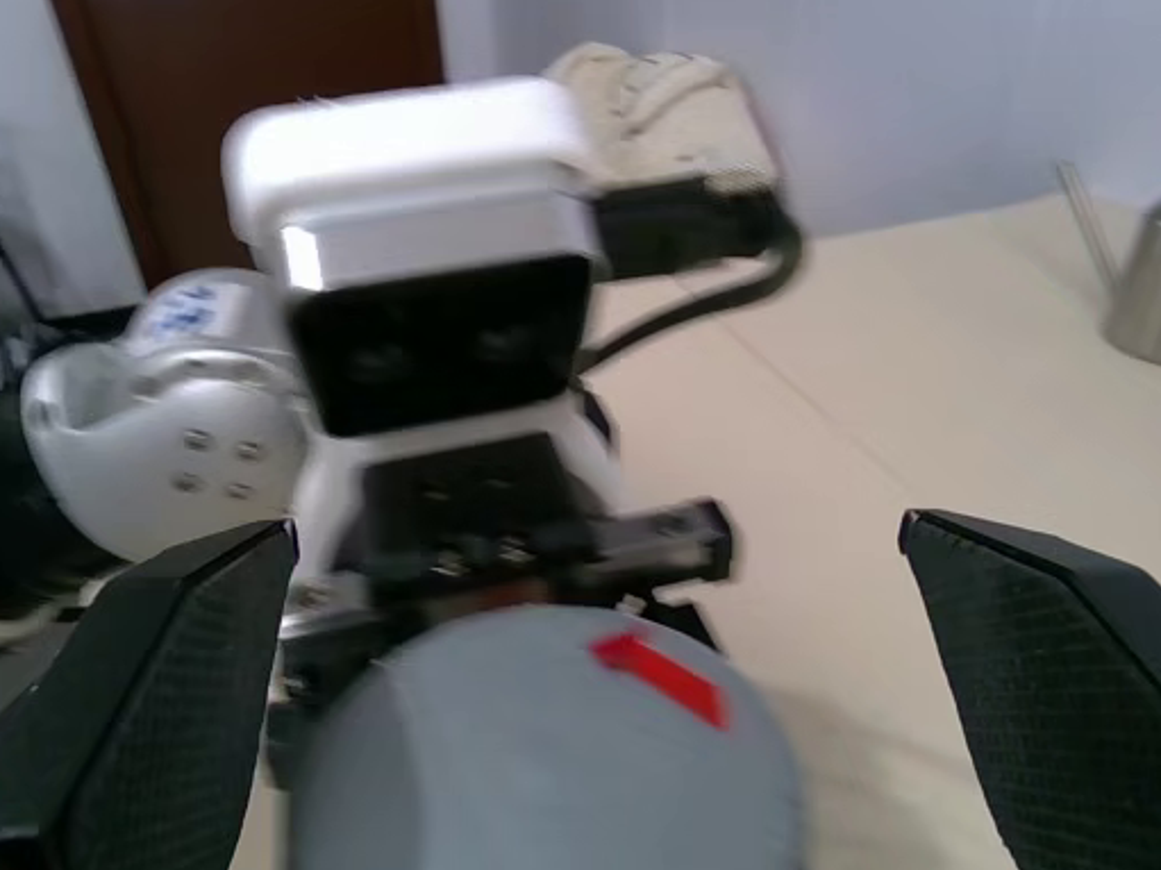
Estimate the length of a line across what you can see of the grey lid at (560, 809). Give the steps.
Physical size ≈ 4.9 cm
Endpoints: (291, 809), (800, 809)
Apparent size = 800 - 291 = 509 px
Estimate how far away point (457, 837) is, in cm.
7.7
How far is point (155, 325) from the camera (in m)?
0.22
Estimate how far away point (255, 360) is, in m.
0.21
